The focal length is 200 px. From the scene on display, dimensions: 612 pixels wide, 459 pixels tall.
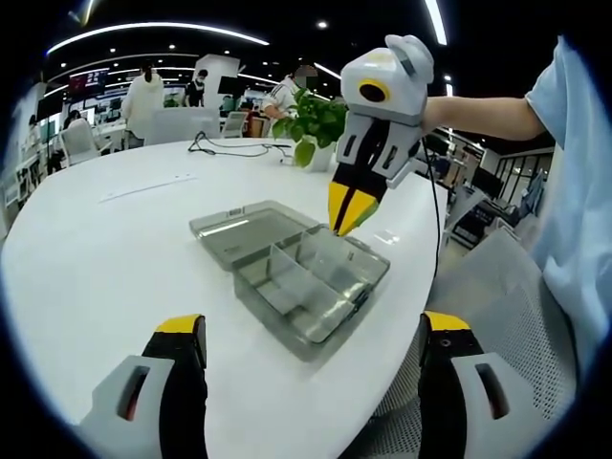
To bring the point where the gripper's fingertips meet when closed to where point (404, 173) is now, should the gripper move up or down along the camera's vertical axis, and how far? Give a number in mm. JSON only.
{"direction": "up", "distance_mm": 109}

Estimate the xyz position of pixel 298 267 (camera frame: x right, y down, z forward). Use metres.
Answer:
(-0.012, 0.039, 0.199)

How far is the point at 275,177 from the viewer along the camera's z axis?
57.8 cm

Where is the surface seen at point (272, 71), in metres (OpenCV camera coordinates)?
(-1.021, -4.164, 4.085)

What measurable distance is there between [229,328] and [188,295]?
0.207 ft

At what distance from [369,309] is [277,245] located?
140 millimetres

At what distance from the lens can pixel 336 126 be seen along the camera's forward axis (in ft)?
2.000

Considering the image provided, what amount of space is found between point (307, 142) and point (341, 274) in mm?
528

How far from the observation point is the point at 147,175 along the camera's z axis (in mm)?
414

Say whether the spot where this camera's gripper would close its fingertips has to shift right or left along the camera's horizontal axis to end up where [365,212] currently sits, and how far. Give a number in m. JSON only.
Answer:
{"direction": "right", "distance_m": 0.046}

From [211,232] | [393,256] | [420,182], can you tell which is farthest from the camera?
[420,182]

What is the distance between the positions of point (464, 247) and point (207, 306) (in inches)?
128.13

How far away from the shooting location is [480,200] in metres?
0.927

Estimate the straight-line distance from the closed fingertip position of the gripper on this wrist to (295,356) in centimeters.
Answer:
7.9

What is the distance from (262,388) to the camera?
12.6 centimetres

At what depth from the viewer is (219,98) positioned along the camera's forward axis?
3.050 metres

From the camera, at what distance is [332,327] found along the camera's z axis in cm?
15.2

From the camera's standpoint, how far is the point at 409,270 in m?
0.323

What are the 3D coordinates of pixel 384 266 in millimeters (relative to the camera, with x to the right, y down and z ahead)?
(94, 48, 241)

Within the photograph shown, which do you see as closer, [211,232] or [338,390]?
[338,390]

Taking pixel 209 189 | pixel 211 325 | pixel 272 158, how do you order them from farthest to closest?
pixel 272 158, pixel 209 189, pixel 211 325

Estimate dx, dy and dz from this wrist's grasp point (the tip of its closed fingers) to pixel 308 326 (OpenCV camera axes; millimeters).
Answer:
(-5, 21, 34)

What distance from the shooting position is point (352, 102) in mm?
164

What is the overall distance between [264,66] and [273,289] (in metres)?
5.781

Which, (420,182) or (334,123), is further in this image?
(420,182)

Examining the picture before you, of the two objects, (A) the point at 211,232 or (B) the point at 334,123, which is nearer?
(A) the point at 211,232

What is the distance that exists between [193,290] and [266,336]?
9.7 centimetres
